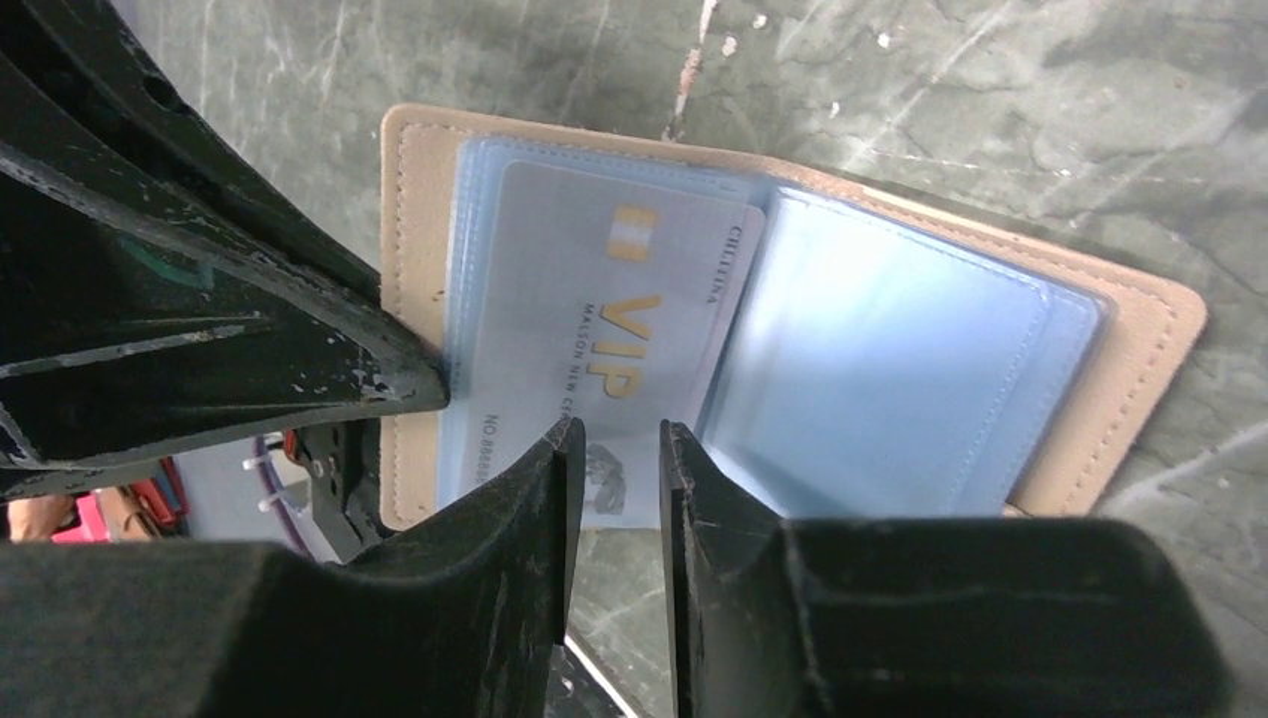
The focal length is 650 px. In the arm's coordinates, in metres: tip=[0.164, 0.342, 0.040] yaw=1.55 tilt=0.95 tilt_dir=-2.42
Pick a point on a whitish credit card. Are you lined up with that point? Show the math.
Whitish credit card: at (622, 255)
Where the gripper would land if lowered straight down: (638, 431)
Gap right in the picture ≈ 0.005 m (as if seen from straight overhead; perspective puts the point's pixel left of the landing spot)
Gap up in the picture ≈ 0.041 m
Picture right, in the arm's axes = (cos(yaw), sin(yaw)) = (cos(1.55), sin(1.55)) = (0.021, 1.000)
Picture up, in the arm's axes = (-sin(yaw), cos(yaw)) = (-1.000, 0.021)
Move = gap right × picture right + gap up × picture up = 0.005 × (0.021, 1.000) + 0.041 × (-1.000, 0.021) = (-0.041, 0.006) m
Goal = tip + move = (0.164, 0.342) + (-0.041, 0.006) = (0.123, 0.348) m
Length of the move = √((-0.041)² + 0.006²) = 0.041 m
Lined up (within 0.02 m)? 0.041 ≥ 0.02, so no
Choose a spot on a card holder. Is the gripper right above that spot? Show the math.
Card holder: at (1150, 325)
Where the gripper would land if lowered straight down: (638, 431)
Gap right in the picture ≈ 0.090 m
Gap up in the picture ≈ 0.033 m
Picture right, in the arm's axes = (cos(yaw), sin(yaw)) = (cos(1.55), sin(1.55)) = (0.021, 1.000)
Picture up, in the arm's axes = (-sin(yaw), cos(yaw)) = (-1.000, 0.021)
Move = gap right × picture right + gap up × picture up = 0.090 × (0.021, 1.000) + 0.033 × (-1.000, 0.021) = (-0.031, 0.091) m
Goal = tip + move = (0.164, 0.342) + (-0.031, 0.091) = (0.133, 0.433) m
Length of the move = √((-0.031)² + 0.091²) = 0.096 m
Lined up (within 0.02 m)? 0.096 ≥ 0.02, so no
